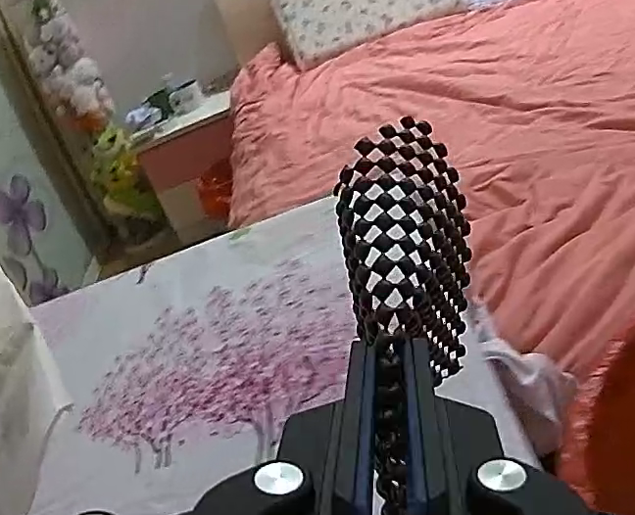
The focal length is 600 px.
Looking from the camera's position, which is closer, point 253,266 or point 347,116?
point 253,266

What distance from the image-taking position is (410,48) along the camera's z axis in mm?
1848

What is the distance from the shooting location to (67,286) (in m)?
2.196

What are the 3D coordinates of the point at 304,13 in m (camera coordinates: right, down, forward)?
(-0.061, -0.861, 2.029)

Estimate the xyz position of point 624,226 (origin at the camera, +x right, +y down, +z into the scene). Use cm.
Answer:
(42.4, -3.8, 76.4)

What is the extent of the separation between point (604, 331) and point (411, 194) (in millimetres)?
594

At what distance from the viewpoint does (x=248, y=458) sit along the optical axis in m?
0.348

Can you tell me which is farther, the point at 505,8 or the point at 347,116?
the point at 505,8

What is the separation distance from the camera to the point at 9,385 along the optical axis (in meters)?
0.164

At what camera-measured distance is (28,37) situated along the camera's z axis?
208.3cm

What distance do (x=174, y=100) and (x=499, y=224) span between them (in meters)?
1.717

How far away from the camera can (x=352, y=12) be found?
2008mm

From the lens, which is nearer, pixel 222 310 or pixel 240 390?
pixel 240 390

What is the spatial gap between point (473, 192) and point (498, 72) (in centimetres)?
62.8

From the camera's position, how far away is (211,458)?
35.9cm

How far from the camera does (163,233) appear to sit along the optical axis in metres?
2.463

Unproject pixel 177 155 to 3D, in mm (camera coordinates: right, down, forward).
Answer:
(-520, -369, 2178)

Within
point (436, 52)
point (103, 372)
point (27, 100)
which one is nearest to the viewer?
point (103, 372)

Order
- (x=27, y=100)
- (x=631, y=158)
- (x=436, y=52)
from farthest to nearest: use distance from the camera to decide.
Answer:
(x=27, y=100) → (x=436, y=52) → (x=631, y=158)

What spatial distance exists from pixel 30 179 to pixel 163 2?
0.866 m

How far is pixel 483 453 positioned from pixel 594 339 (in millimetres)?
627

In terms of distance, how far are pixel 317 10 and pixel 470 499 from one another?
7.039 feet

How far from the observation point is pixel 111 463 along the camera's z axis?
38.5 centimetres
